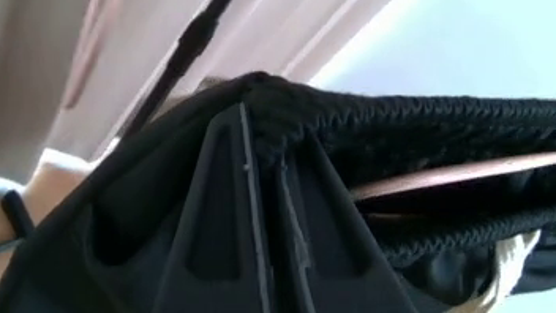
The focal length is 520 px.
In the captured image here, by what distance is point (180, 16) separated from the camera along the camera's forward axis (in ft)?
3.142

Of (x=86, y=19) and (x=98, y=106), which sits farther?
(x=98, y=106)

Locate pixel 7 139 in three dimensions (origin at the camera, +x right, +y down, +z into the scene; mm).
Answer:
(-558, -34, 1003)

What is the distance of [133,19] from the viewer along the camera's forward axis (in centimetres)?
88.5

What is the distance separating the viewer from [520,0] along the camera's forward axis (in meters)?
1.359

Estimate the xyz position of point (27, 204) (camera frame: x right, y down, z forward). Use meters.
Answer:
(-0.598, 0.115, 1.171)

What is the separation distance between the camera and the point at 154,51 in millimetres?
1013

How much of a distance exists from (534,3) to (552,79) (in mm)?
193

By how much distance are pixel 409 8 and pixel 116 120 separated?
0.906 m

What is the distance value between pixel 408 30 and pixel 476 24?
189mm

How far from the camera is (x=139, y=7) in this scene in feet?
2.824

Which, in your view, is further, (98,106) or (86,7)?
(98,106)

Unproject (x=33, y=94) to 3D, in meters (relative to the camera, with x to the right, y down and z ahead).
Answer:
(-0.455, -0.116, 0.912)

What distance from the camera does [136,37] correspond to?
3.074 ft

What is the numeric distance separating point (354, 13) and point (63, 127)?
86.6 cm

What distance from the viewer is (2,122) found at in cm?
94.8

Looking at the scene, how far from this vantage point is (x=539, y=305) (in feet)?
4.765

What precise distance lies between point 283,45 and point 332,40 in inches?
9.07

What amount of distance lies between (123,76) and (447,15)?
3.030 feet

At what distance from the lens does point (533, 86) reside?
136.7 centimetres
